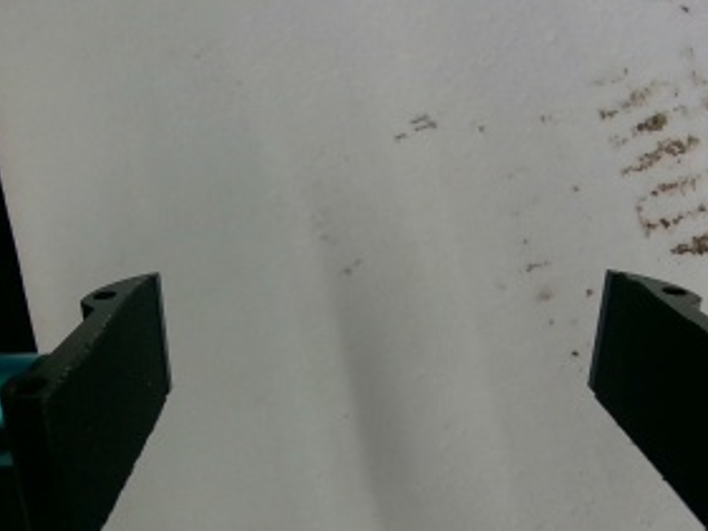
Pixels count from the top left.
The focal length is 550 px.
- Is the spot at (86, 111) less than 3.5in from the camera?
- No.
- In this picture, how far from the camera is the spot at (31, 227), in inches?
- Approximately 8.1in.
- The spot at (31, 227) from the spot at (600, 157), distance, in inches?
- Approximately 8.5in.
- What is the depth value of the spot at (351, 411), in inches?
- Approximately 7.6in.
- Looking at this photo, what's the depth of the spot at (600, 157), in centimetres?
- Approximately 20.1cm.
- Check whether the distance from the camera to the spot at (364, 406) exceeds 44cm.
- No.
